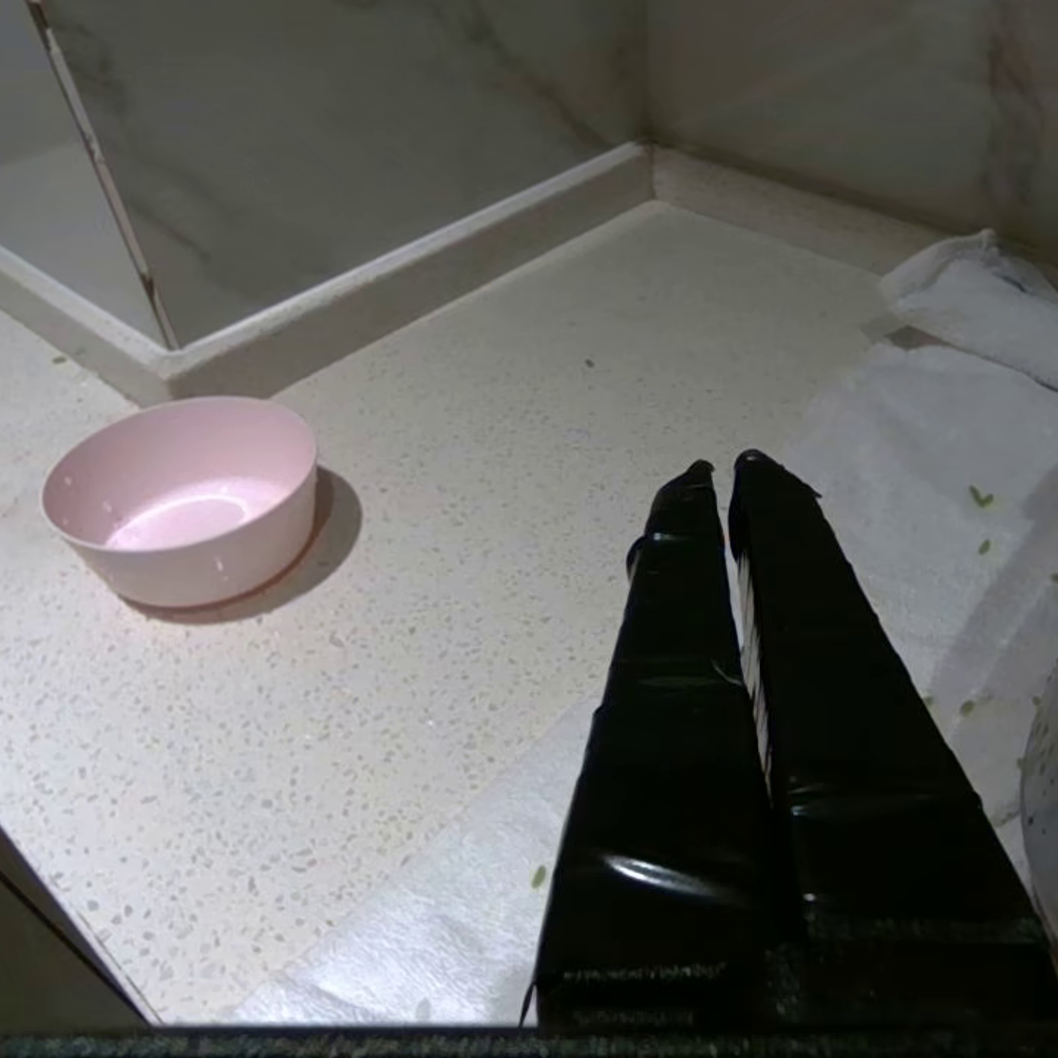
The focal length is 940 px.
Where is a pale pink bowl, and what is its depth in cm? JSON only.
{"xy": [184, 487], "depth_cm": 48.5}
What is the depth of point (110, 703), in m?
0.394
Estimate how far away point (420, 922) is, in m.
0.320
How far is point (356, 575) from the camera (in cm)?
44.6
